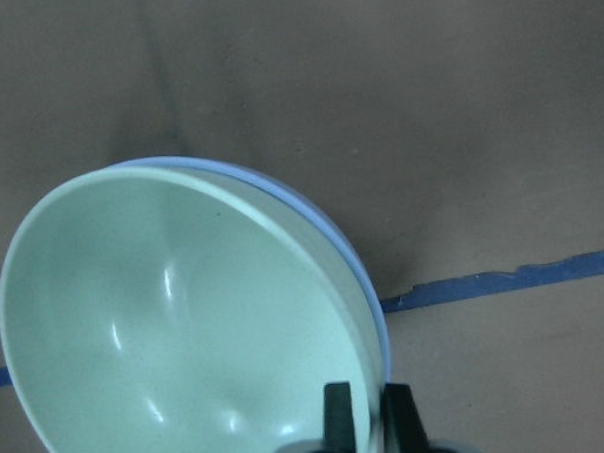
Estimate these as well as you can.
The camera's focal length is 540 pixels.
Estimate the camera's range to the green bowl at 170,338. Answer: 229 mm
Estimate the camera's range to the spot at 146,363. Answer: 226 mm
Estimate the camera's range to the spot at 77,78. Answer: 223 mm
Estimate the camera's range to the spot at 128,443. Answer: 214 mm
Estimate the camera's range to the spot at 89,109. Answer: 226 mm
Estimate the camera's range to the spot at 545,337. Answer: 222 mm
